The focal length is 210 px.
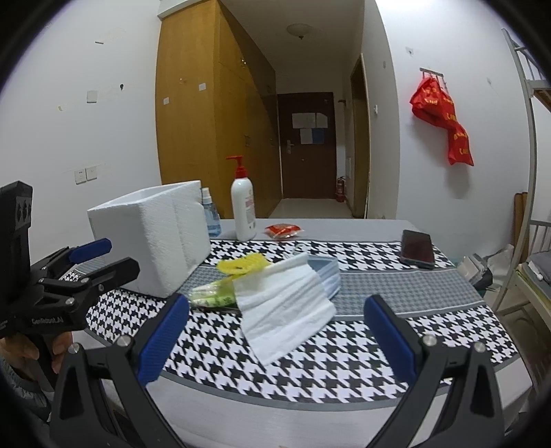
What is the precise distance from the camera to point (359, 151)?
97.68 inches

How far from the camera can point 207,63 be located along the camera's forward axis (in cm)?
115.5

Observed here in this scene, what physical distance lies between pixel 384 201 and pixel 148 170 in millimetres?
1919

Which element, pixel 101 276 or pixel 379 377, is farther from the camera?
pixel 379 377

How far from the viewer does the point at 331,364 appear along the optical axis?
18.8 centimetres

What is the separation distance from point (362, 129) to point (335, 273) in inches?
105.85

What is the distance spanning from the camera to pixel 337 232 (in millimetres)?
515

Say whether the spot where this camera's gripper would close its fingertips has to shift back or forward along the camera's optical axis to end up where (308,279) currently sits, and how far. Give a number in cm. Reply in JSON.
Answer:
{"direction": "forward", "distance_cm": 12.8}

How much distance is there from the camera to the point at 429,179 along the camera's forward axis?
1.102 metres

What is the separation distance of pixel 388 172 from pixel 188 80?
171.2 cm

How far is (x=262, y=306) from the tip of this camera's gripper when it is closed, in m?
0.147

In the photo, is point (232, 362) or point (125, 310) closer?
point (232, 362)

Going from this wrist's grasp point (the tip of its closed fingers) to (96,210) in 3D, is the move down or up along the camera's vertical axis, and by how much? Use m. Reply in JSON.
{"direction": "up", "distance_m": 0.078}

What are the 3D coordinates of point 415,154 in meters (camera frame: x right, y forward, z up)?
(0.901, 1.071, 0.512)

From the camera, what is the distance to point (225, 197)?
1640mm

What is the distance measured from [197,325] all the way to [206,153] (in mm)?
1469

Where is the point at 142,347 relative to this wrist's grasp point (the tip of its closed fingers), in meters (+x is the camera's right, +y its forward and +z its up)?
(-0.053, -0.068, -0.007)

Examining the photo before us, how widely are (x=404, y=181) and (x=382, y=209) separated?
1.393 feet

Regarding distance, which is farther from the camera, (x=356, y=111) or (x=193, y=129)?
(x=356, y=111)

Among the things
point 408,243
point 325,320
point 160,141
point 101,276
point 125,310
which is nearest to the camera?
point 101,276

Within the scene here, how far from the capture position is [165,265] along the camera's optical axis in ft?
0.963

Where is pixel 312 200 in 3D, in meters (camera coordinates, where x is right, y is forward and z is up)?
(0.689, 3.874, 0.642)

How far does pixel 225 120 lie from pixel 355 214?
7.068ft

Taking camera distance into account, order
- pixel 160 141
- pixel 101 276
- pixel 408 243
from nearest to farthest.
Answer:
pixel 101 276, pixel 408 243, pixel 160 141

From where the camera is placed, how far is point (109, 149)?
1.006m

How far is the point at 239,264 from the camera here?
0.886 ft

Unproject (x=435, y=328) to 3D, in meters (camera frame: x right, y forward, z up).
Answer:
(0.210, 0.197, -0.124)
